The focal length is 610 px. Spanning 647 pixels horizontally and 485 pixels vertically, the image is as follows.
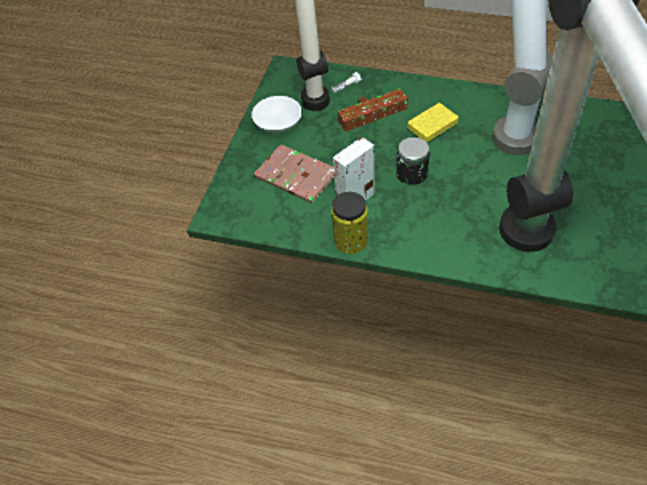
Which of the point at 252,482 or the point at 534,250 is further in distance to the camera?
the point at 252,482

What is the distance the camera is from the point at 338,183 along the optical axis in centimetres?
140.5

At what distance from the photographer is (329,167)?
5.077ft

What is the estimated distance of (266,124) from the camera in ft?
5.477

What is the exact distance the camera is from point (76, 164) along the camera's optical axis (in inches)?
104.89

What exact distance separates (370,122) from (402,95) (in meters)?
0.114

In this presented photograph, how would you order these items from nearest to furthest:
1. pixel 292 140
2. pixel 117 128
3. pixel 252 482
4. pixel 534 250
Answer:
pixel 534 250 → pixel 292 140 → pixel 252 482 → pixel 117 128

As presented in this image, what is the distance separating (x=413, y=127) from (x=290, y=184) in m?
0.362

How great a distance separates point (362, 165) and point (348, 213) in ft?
0.493

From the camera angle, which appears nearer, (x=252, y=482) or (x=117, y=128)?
(x=252, y=482)

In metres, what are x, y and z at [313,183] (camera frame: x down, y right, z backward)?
(-0.146, -0.025, -1.518)

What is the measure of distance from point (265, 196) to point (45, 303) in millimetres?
1174

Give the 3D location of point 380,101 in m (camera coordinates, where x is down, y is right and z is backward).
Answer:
(-0.377, 0.154, -1.645)

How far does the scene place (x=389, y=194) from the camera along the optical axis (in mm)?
1496

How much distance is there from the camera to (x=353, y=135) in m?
1.629

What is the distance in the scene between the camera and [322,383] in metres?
1.973

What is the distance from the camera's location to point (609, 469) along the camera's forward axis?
173.7cm

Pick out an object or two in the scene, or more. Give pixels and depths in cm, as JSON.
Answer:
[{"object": "book", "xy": [295, 173], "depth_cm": 154.2}, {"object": "sponge", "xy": [433, 124], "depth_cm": 159.2}, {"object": "jar", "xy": [349, 223], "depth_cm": 130.1}]
